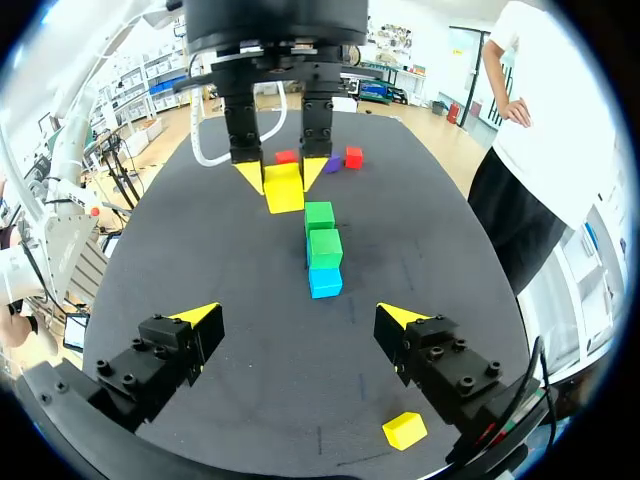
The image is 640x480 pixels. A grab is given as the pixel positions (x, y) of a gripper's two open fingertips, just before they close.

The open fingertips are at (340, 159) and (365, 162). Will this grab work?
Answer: Yes

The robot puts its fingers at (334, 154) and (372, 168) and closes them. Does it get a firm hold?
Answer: Yes

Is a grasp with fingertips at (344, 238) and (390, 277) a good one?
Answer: No

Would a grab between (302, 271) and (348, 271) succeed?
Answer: Yes

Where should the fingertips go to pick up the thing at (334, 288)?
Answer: [[300, 267], [347, 264]]

